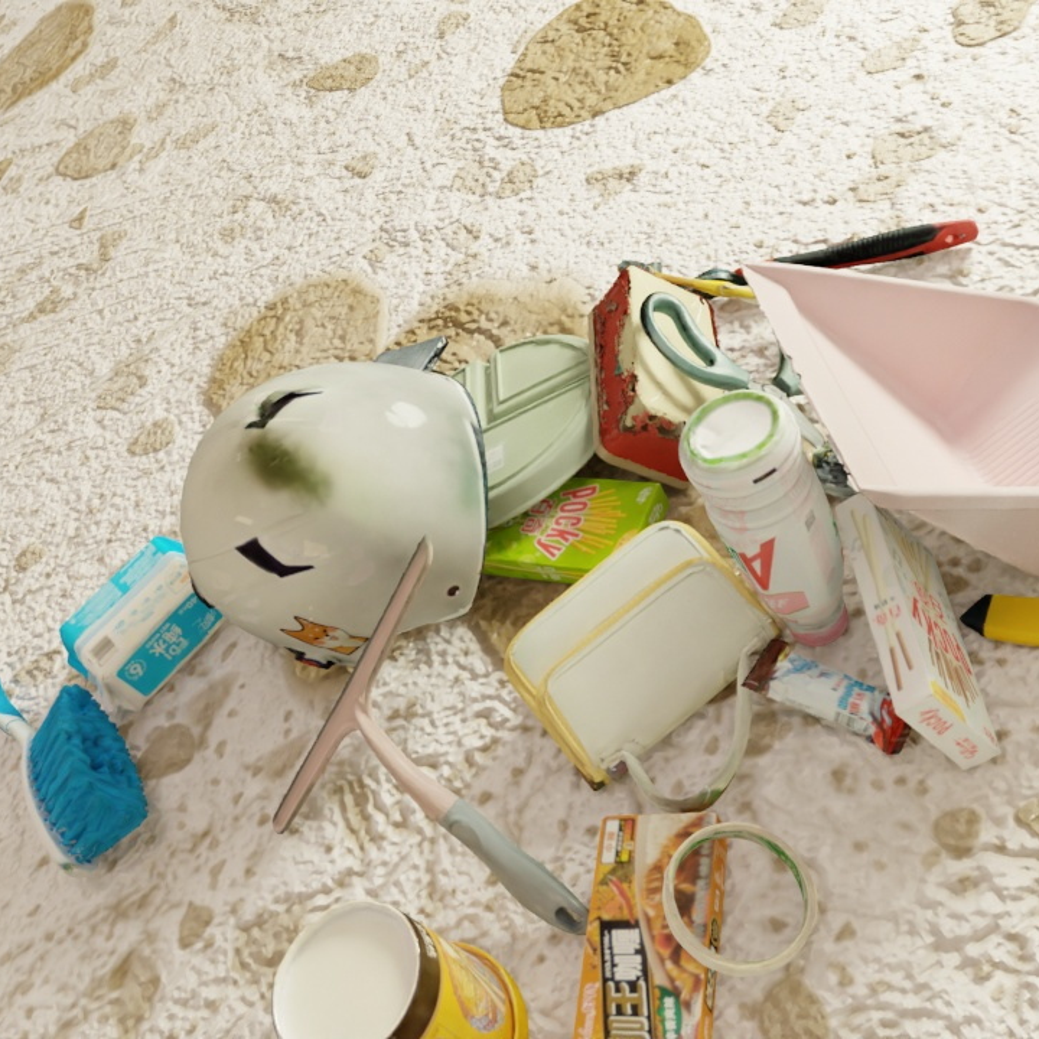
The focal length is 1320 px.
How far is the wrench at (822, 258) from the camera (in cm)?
105.5
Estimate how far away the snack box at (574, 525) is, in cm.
99.4
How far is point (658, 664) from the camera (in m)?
0.83
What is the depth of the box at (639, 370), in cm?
99.3
